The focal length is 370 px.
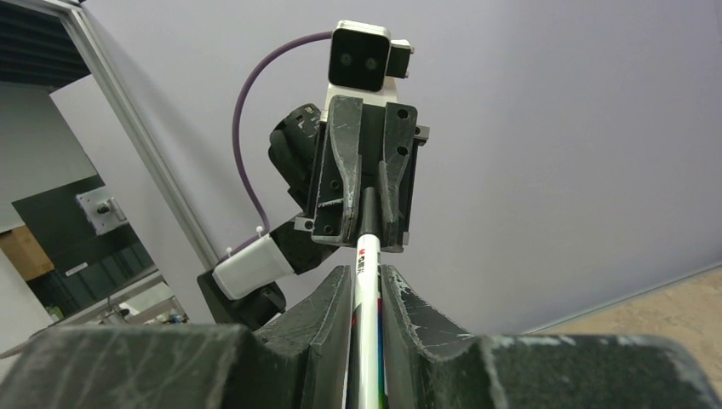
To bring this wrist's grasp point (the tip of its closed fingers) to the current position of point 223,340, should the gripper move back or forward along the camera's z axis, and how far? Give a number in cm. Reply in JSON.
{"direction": "back", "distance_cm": 11.4}

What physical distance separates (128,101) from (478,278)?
79.2cm

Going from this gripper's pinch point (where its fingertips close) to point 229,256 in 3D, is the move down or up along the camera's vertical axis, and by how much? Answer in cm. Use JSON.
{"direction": "down", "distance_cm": 3.7}

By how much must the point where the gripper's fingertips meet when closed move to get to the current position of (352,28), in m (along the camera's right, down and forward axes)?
(-0.009, -0.152, 0.108)

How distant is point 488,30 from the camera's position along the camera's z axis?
2.152 feet

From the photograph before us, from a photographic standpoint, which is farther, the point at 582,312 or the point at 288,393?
the point at 582,312

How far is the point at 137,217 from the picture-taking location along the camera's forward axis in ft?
2.713

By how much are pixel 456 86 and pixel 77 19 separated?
70.6cm

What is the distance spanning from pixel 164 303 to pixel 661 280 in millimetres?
1392

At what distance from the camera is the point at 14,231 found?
2706mm

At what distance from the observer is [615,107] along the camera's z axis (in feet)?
2.234

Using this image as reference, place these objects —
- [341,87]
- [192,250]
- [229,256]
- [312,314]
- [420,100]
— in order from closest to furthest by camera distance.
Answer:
[312,314] → [341,87] → [229,256] → [420,100] → [192,250]

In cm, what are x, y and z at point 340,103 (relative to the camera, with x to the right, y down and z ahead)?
(-1.8, -7.1, 24.7)

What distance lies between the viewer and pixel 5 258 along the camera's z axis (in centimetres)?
264.1

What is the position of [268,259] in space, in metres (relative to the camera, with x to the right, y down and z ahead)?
(-0.118, 0.059, 0.438)

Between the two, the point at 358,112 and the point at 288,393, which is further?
the point at 358,112

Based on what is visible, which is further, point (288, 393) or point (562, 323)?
point (562, 323)

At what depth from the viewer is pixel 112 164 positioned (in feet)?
2.618

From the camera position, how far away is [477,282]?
2.567 feet

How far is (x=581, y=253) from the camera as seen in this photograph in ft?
2.484

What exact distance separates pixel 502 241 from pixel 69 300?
10.777 feet

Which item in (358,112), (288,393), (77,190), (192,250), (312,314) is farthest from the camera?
(77,190)

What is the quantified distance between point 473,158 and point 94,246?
1.115 metres

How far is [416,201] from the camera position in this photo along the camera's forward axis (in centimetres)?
74.4

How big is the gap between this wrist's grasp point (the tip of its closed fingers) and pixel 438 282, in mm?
668

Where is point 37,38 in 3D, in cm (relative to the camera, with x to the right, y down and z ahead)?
(-256.5, -132.8, 284.4)

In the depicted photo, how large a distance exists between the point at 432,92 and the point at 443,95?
2.1 centimetres
